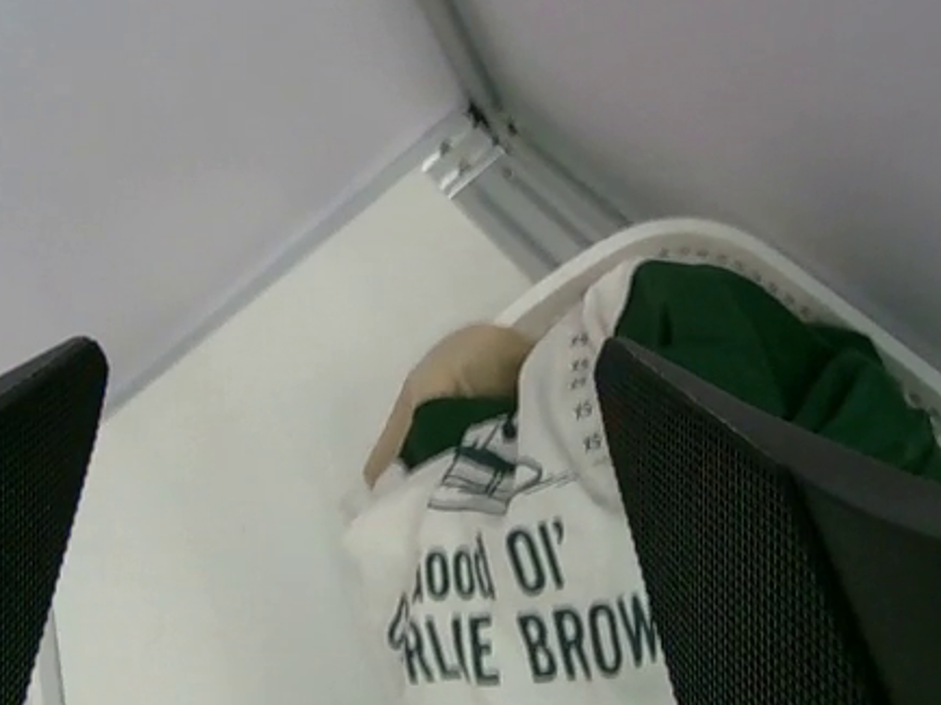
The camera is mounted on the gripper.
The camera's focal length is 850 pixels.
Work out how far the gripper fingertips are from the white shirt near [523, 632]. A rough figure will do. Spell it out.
three hundred six millimetres

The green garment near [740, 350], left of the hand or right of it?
right

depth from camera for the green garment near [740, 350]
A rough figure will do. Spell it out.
three hundred eighty millimetres

